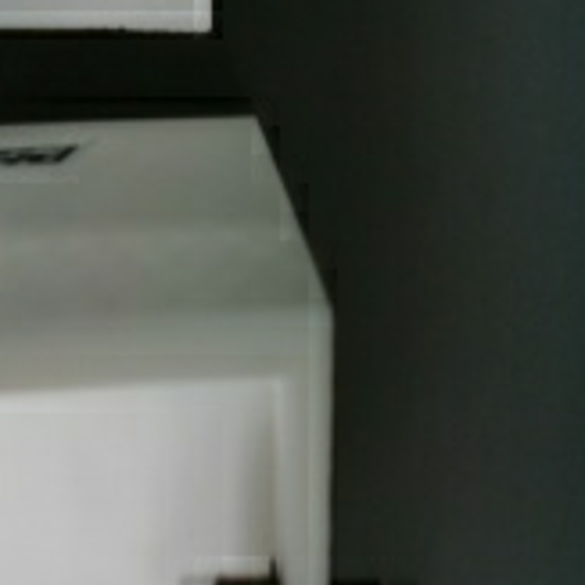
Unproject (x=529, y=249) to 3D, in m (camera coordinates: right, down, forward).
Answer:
(0.078, -0.008, 0.193)

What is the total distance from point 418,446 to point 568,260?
6.0 cm

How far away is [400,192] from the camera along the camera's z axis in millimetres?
184

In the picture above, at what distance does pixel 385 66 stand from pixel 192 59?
0.195ft

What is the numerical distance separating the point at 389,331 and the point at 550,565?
8.2cm

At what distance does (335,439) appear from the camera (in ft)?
0.635

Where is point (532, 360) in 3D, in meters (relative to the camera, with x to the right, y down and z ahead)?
(0.082, 0.013, 0.199)

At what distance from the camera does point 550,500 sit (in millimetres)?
209

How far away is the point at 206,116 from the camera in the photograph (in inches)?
6.75

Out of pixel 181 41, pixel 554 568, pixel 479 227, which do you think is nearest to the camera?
pixel 181 41

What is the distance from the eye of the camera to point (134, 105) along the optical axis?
17.0 centimetres

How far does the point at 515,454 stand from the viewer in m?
0.204

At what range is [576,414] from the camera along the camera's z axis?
0.205 meters

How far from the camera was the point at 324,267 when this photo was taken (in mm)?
184

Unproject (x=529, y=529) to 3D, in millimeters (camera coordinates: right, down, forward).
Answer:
(85, 48, 209)

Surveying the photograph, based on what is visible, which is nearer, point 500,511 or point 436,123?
point 436,123

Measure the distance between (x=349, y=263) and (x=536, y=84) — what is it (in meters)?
0.066

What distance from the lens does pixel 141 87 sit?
0.169 meters

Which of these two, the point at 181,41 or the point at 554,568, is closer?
the point at 181,41

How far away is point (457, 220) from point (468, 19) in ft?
0.115

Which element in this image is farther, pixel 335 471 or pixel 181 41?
pixel 335 471

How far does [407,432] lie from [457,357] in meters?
0.022

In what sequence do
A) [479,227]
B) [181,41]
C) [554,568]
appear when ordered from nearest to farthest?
[181,41]
[479,227]
[554,568]
